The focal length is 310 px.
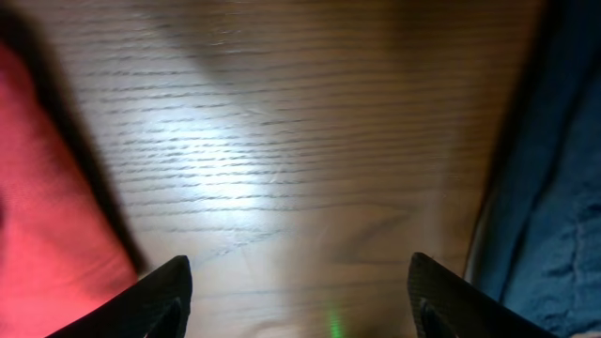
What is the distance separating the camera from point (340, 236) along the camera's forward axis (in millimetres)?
197

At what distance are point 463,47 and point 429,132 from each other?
0.044 metres

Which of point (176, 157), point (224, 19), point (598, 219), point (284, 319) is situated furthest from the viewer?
point (284, 319)

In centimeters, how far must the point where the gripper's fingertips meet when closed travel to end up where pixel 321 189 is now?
8.3

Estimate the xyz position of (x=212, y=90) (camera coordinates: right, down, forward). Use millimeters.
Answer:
(-37, -33, 132)

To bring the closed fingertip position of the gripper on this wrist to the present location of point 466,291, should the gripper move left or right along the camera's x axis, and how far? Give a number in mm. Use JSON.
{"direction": "right", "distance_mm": 38}

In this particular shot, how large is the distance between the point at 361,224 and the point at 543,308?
19.1 centimetres

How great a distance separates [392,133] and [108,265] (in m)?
0.173

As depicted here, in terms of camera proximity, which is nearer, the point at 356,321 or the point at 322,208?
the point at 322,208

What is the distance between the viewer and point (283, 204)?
174mm

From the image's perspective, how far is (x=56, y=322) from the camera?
187mm

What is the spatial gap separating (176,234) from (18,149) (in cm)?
8.1

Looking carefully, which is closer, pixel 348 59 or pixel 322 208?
pixel 348 59

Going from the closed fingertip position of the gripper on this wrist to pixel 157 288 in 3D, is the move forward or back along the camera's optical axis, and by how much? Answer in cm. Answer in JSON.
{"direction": "back", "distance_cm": 2.2}

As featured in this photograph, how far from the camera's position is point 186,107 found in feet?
0.440

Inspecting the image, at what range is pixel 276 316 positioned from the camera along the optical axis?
0.236 m

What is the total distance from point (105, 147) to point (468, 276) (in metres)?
0.264

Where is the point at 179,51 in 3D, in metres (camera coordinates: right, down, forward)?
(-0.047, -0.047, 0.121)

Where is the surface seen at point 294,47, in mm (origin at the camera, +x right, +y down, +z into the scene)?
(-1, -51, 128)

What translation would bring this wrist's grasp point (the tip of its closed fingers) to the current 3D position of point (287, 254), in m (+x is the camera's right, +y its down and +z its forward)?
(-0.006, 0.022, 0.104)

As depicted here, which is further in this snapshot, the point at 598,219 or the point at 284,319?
the point at 284,319

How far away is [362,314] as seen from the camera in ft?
0.844

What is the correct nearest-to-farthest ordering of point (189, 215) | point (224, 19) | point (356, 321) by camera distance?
point (224, 19), point (189, 215), point (356, 321)

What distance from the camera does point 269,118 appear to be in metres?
0.144

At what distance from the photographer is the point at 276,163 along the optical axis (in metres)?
0.158

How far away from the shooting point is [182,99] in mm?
132

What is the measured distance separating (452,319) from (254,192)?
0.377ft
